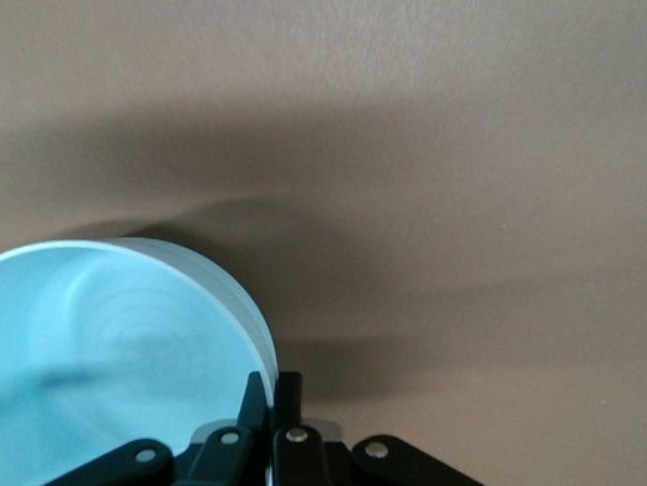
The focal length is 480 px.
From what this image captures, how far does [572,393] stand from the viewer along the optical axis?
0.639 feet

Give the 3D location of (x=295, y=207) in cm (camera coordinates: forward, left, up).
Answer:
(17.1, 1.0, 1.3)

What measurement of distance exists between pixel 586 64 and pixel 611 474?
0.546ft

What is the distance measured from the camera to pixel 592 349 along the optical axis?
18.9 cm

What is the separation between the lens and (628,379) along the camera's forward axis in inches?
7.61

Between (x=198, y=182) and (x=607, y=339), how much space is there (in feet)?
0.54

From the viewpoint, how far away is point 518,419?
0.20 m

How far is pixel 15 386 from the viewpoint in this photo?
0.592 ft

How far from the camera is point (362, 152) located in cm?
16.5

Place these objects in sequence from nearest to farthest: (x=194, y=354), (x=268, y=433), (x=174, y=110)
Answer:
(x=268, y=433) → (x=174, y=110) → (x=194, y=354)

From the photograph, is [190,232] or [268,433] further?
[190,232]

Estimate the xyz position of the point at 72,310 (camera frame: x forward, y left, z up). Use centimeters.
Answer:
(18.5, 9.8, -2.6)

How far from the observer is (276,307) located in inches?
7.20

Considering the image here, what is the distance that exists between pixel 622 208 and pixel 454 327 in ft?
0.24

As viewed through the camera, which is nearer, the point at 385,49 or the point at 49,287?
the point at 385,49

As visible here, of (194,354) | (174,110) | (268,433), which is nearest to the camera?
(268,433)

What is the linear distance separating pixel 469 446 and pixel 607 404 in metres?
0.06

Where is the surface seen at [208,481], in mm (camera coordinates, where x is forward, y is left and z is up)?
(97, 23, -48)

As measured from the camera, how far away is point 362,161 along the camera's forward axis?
16.6 cm

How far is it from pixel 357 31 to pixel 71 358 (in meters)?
0.17

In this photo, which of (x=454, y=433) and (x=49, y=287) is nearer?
(x=49, y=287)

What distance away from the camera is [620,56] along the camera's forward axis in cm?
15.7

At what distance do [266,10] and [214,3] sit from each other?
0.02 metres
